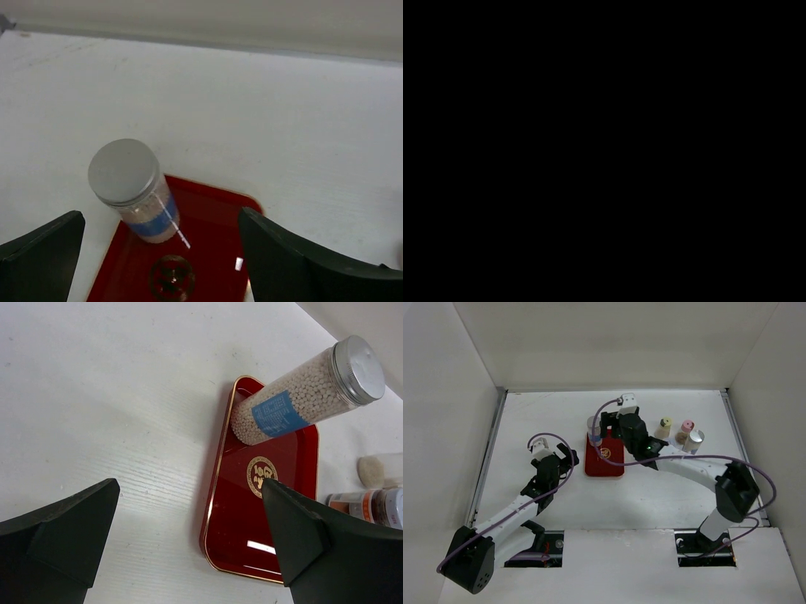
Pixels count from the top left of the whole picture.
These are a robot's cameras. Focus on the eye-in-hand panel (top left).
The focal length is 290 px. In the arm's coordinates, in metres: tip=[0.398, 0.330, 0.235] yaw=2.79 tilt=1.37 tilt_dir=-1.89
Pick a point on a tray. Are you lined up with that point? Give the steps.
Tray: pixel (205, 242)
Going straight down, the gripper lands at: (196, 279)
Error right in the picture: about 0.013 m
Error up in the picture: about 0.042 m
Picture right, in the arm's axes = (cos(yaw), sin(yaw)) = (cos(2.79), sin(2.79)) = (-0.939, 0.344)
Picture up, in the arm's axes = (-sin(yaw), cos(yaw)) = (-0.344, -0.939)
Move = error right * picture right + error up * picture up = 0.013 * (-0.939, 0.344) + 0.042 * (-0.344, -0.939) = (-0.027, -0.035) m
New position = tip + move = (0.398, 0.330) + (-0.027, -0.035) = (0.371, 0.295) m
Length of the move = sqrt((-0.027)^2 + (-0.035)^2) = 0.044 m
Lined up (within 0.02 m)? 0.044 >= 0.02, so no
